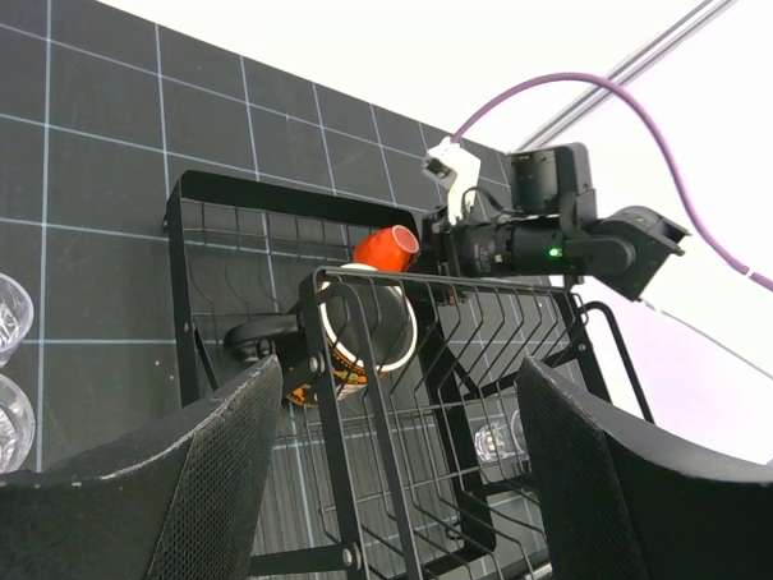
Suppose you drive the end effector forward by 16 cm. Would you still come up short of the rack @ 180,294?
1) No
2) Yes
Answer: 2) Yes
What lateral offset do the fingertips have to make up to be aligned with the orange cup @ 386,249? Use cm.
Answer: left by 1.9 cm
How far forward until the jaws are level with the orange cup @ 386,249?
1) 31.4 cm
2) 53.5 cm
3) 18.5 cm
Answer: 1) 31.4 cm
